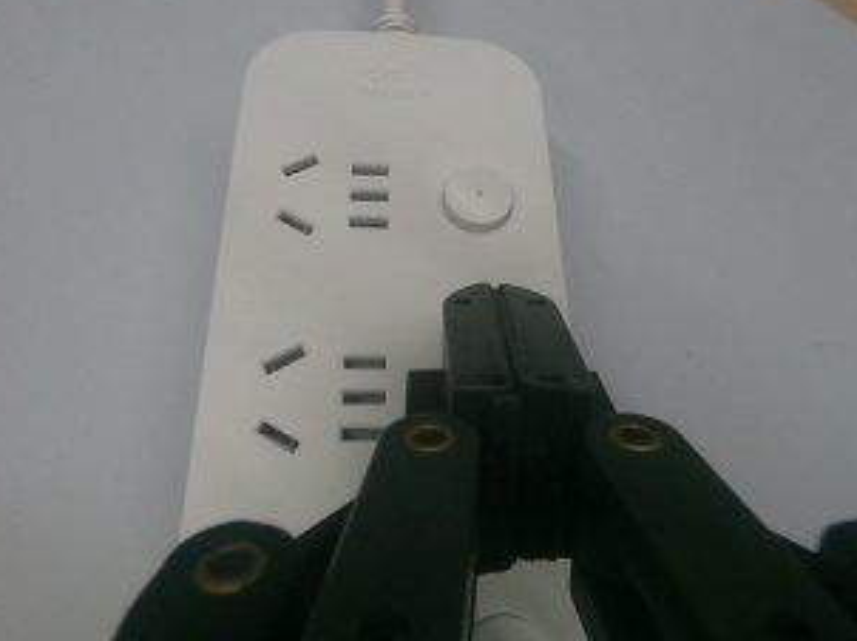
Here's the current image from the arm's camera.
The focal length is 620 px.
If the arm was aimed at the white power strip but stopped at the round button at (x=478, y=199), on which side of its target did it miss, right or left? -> Right.
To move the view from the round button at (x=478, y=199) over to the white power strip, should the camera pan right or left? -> Left.
